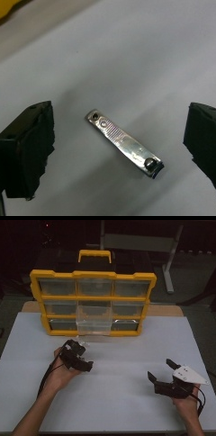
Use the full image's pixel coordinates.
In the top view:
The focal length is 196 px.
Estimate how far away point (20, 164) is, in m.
0.07
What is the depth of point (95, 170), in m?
0.13
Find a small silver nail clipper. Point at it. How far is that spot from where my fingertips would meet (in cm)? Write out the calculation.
Where the fingertips would meet: pixel (118, 121), depth: about 11.4 cm
Small silver nail clipper: pixel (125, 143), depth: about 12.8 cm
Ahead = object depth - fingertip depth = 12.8 - 11.4 = 1.4 cm
Right of the fingertips: about 0.6 cm
Down from the fingertips: about 1.6 cm
Total distance = sqrt(ahead^2 + right^2 + down^2) = sqrt(1.4^2 + 0.6^2 + 1.6^2) = 2.2 cm
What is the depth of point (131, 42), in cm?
15.2
